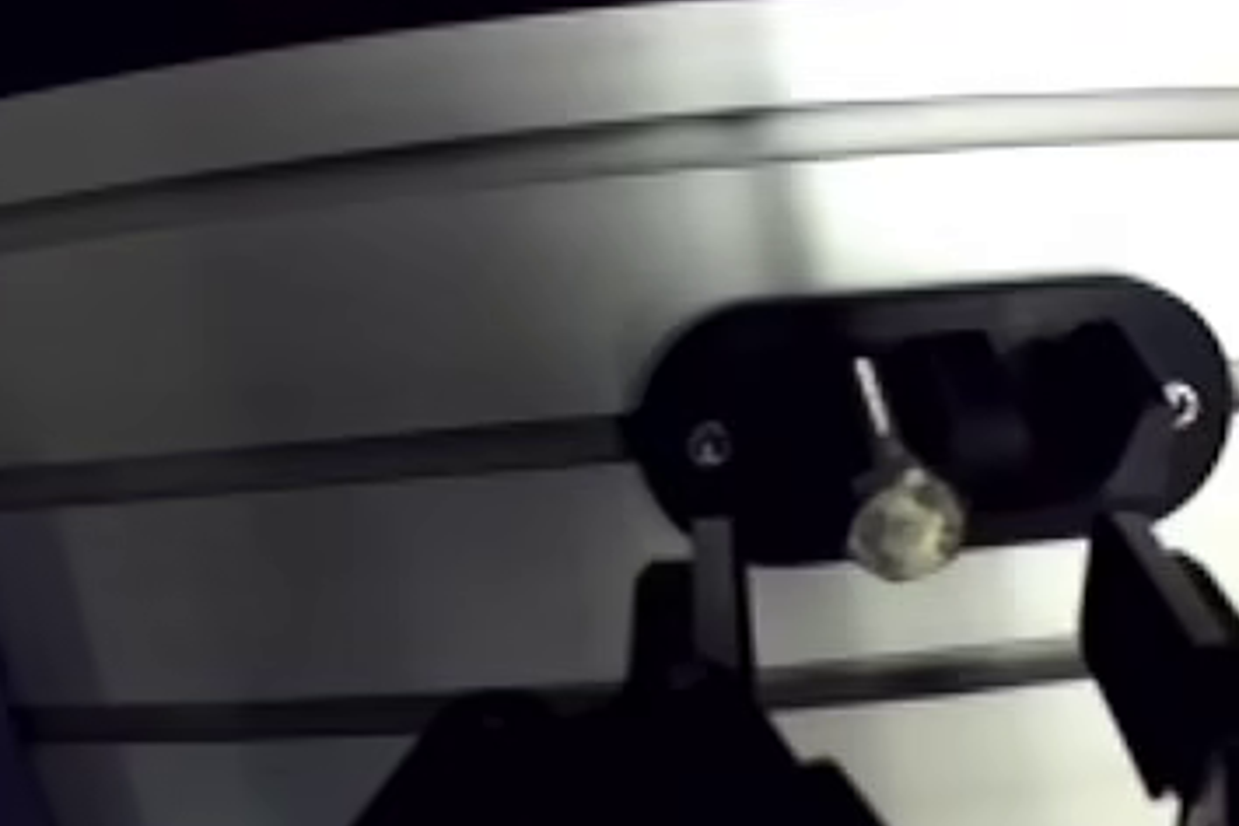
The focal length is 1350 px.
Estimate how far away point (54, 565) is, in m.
0.241
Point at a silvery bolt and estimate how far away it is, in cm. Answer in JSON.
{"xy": [897, 509], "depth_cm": 18.6}
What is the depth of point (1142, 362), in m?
0.218
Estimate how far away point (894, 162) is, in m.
0.224
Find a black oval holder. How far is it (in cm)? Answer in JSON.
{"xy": [733, 432], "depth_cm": 22.6}
